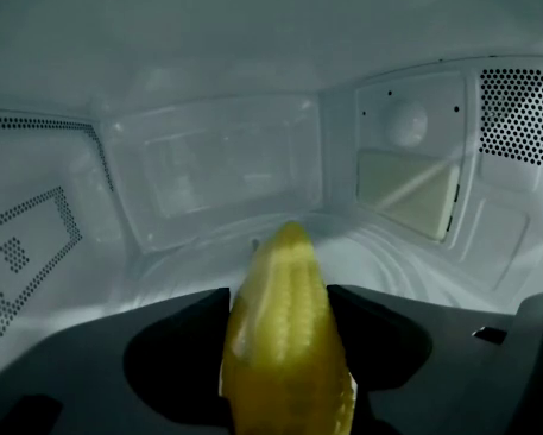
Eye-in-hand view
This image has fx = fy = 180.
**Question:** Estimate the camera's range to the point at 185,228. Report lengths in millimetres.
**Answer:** 237 millimetres

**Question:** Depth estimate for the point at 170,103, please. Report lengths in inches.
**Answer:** 6.9 inches

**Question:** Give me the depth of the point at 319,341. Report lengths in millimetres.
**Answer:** 70 millimetres

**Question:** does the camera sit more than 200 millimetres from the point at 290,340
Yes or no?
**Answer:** No

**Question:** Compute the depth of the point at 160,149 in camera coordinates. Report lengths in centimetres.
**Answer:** 19.5 centimetres

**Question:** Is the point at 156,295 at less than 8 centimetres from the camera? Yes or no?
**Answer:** No

